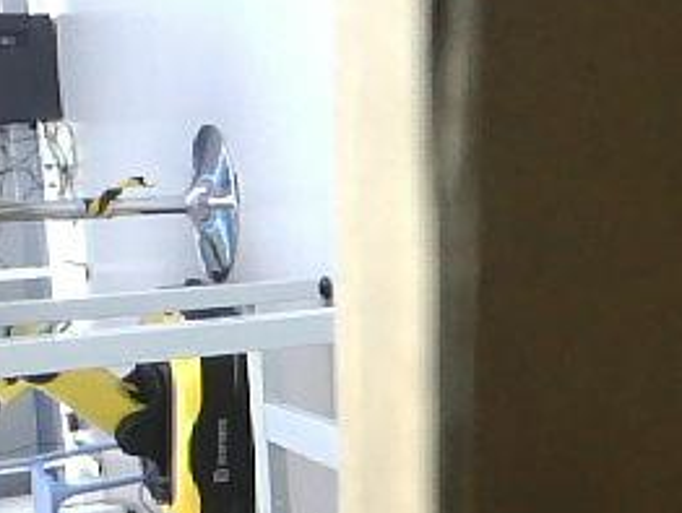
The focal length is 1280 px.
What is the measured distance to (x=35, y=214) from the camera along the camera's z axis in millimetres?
4681

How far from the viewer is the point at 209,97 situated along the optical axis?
3621 mm

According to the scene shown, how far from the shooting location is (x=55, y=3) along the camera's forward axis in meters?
4.725

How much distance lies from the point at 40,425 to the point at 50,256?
2.514ft

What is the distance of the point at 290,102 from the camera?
3192 mm

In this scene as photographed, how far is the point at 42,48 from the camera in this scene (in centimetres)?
487.0

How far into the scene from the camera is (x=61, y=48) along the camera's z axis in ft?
15.525

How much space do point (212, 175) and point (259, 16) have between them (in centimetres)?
56.4

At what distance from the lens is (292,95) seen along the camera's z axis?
3170 millimetres

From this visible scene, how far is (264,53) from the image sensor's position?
128.73 inches

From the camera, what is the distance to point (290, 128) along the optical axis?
3213 millimetres

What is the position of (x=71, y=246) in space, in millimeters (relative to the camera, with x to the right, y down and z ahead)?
(-997, -37, 4790)

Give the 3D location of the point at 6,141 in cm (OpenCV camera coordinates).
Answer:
(-124.5, -42.5, 485.5)

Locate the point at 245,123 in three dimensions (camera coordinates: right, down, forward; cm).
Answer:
(-25.1, -35.1, 343.6)
